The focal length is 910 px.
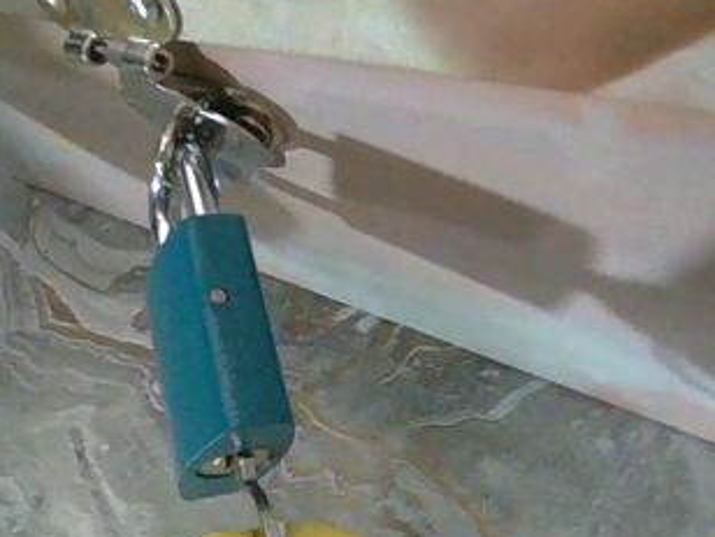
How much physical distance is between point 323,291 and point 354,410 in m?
0.022

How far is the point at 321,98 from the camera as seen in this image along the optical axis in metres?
0.093

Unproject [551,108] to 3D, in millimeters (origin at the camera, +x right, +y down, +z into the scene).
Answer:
(15, -13, 74)

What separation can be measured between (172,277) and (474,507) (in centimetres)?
5.9

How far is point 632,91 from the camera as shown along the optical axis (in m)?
0.063

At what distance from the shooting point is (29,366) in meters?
0.176

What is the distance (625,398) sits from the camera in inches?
4.88

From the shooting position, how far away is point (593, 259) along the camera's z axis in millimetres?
93

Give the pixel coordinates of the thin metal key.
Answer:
(270, 524)

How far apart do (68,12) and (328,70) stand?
3.3cm

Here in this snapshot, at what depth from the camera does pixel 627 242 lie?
87 mm

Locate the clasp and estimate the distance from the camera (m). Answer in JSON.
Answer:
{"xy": [214, 117], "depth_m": 0.098}

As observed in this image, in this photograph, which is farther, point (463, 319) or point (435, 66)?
point (463, 319)

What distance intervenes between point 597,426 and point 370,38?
0.075m

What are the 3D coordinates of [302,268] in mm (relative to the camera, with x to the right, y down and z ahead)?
(-9, 0, 149)

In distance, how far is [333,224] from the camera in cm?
12.3

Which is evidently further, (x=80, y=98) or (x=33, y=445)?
(x=33, y=445)

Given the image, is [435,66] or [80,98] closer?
[435,66]

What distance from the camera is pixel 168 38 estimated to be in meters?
0.090

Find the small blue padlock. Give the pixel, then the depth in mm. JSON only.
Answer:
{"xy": [217, 352], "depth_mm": 89}
